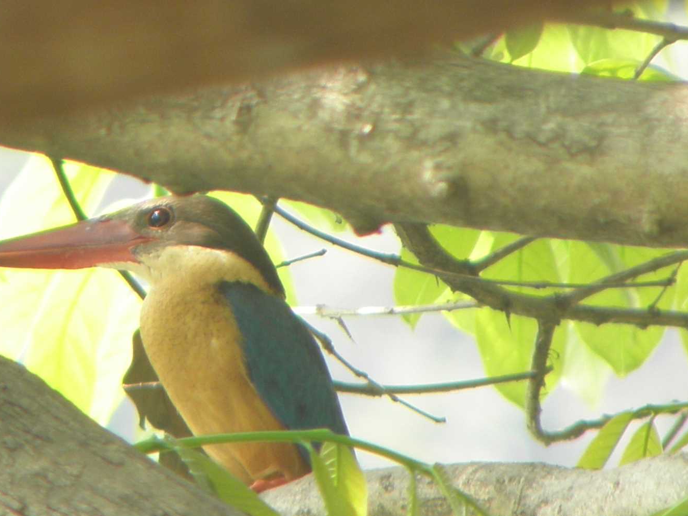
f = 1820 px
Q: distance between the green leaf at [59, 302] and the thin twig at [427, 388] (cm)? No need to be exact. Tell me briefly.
~17 cm

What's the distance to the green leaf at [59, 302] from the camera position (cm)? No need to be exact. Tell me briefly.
Depth: 81 cm.

